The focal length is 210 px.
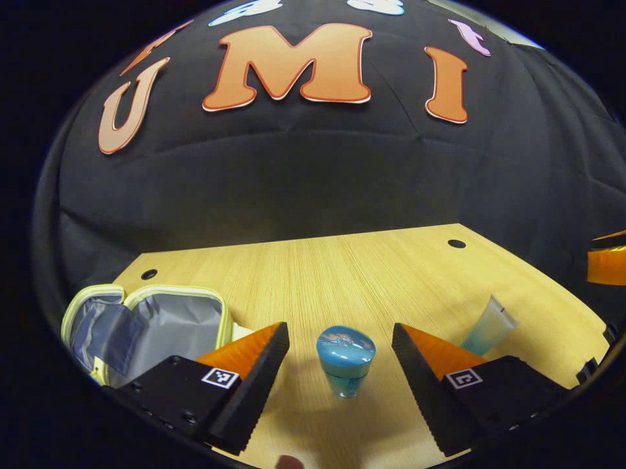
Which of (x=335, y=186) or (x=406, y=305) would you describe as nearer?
(x=406, y=305)

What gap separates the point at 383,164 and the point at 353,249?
28.0 cm

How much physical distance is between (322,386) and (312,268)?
30.0 centimetres

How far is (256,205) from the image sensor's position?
0.535 meters

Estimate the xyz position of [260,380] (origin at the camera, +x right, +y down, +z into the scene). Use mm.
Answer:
(-29, 80, 76)

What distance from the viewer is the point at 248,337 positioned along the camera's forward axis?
117 millimetres

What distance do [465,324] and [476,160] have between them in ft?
2.142

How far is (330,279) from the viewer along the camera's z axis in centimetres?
42.4

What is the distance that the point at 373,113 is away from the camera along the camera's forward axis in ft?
1.504

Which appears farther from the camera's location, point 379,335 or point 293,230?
point 293,230

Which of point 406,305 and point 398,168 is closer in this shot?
point 406,305

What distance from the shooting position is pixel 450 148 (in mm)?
514

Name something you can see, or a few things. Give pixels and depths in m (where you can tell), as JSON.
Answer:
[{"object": "pale teal tube", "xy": [489, 326]}, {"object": "wooden table", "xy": [349, 274], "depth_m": 0.436}, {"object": "small blue bottle", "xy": [345, 361], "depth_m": 0.100}, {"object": "suitcase", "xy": [147, 322]}]

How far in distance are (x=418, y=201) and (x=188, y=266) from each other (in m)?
0.706

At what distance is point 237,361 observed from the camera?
86 millimetres

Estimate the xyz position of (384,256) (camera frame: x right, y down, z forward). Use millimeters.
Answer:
(176, 64, 492)

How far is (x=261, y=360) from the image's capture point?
89 mm

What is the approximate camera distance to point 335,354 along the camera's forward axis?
10.4 cm
